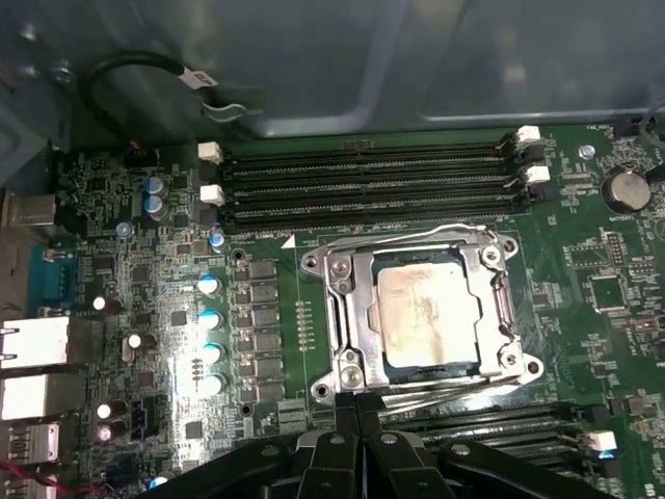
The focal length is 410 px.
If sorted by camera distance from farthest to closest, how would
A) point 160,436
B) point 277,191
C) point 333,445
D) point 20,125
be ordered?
point 277,191
point 160,436
point 20,125
point 333,445

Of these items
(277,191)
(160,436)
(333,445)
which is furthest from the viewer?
(277,191)

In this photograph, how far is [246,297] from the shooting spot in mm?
180

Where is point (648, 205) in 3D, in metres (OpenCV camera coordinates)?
(0.161, -0.025, 0.206)

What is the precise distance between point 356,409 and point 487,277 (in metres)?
0.089

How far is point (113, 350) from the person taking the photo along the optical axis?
0.172m

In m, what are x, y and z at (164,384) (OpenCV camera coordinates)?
(-0.069, 0.054, 0.171)

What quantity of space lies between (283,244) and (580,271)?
0.142m

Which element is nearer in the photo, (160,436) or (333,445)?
(333,445)

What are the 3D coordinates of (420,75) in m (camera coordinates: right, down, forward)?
(0.037, -0.073, 0.168)

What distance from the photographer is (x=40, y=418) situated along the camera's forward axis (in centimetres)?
15.0

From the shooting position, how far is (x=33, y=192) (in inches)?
6.67

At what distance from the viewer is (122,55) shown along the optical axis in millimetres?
137

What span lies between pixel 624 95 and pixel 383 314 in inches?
6.19

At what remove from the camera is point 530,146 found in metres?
0.193

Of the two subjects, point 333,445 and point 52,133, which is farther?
point 52,133

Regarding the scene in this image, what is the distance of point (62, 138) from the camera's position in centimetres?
15.1

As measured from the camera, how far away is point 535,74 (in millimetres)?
174

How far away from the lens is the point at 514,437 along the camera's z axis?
6.80 inches

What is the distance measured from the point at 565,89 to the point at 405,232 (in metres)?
0.098

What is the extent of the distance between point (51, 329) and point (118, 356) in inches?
1.31

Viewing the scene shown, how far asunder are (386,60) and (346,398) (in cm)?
12.7

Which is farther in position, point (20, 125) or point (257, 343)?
point (257, 343)
